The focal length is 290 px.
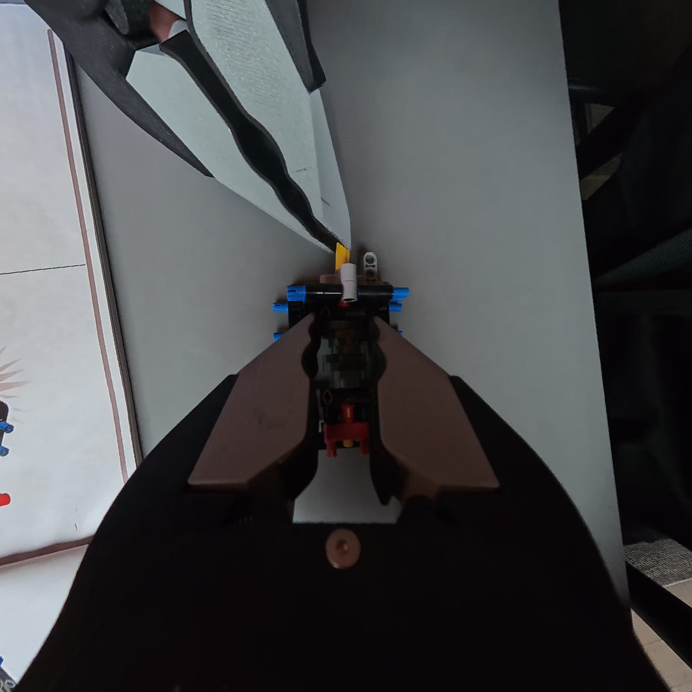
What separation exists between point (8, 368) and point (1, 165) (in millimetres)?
97

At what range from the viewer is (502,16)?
0.642 ft

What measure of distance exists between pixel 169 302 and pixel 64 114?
0.341 feet

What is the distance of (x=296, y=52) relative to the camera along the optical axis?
0.089 m

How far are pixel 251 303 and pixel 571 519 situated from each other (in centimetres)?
15.2

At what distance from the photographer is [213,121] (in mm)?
111

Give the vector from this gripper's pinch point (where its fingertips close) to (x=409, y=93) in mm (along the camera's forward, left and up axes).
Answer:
(29, -40, 143)

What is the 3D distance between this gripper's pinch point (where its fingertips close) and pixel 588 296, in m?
0.172

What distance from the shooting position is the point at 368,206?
17.4 centimetres

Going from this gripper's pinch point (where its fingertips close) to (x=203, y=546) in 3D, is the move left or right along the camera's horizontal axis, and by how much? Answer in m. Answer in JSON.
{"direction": "left", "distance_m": 0.024}

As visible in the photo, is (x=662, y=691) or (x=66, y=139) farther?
(x=66, y=139)

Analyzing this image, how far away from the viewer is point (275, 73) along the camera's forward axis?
9.4 cm

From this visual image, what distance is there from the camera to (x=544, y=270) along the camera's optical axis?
7.57 inches

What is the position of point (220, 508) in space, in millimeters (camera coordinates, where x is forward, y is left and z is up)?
(59, 26, -33)

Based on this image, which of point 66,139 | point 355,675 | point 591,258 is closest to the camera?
point 355,675

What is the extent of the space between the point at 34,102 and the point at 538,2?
315 millimetres

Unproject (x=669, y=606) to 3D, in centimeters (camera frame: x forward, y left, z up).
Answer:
(30.7, -34.3, -27.6)

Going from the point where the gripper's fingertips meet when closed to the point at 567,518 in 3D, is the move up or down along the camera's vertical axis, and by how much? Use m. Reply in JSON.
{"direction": "down", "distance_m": 0.049}

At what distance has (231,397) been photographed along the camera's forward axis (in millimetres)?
86

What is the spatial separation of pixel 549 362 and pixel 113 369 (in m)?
0.251

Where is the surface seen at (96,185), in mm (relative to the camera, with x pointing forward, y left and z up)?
(149, 129, 83)

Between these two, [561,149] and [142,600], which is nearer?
[142,600]

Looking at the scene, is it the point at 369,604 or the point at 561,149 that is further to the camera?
the point at 561,149

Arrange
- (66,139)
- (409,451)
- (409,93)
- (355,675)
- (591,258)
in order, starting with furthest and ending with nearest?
(591,258), (409,93), (66,139), (409,451), (355,675)

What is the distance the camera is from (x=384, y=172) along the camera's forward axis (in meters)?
0.176

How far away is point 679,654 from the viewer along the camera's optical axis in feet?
0.936

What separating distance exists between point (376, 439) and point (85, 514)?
0.510ft
